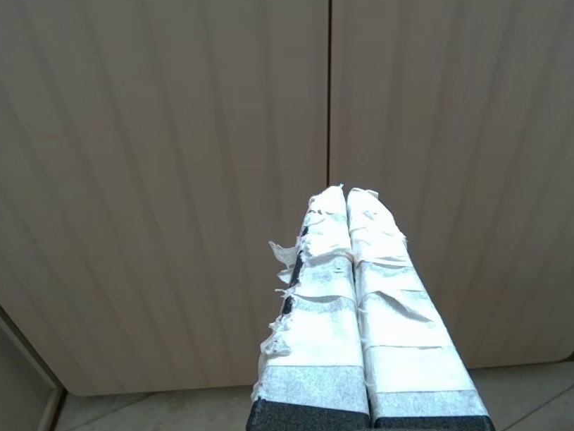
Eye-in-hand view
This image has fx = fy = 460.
Is the point at column 442, row 42 in excess of 70 cm from the lens? Reply YES or NO. NO
How far do you reckon the closed fluted doors located at column 327, row 79 is from the point at column 442, row 42? Give it in centimetres. Round it. Answer in a sentence. The distance of the closed fluted doors located at column 327, row 79 from the point at column 442, row 42 is about 10 cm.
Say whether the point at column 489, row 389 is located less than 36 cm from the camera that shot this. Reply YES or NO. NO
How far off is the closed fluted doors located at column 327, row 79 from whoever took this picture? Give it in centimetres. Round it. Answer in a sentence. The camera sees the closed fluted doors located at column 327, row 79 at a depth of 41 cm.
What's the straight distance from the point at column 44, row 216 over to the point at column 225, row 32? Give it in centimetres. Round it. Answer in a sentence. A string stretched from the point at column 44, row 216 to the point at column 225, row 32 would measure 29 cm.
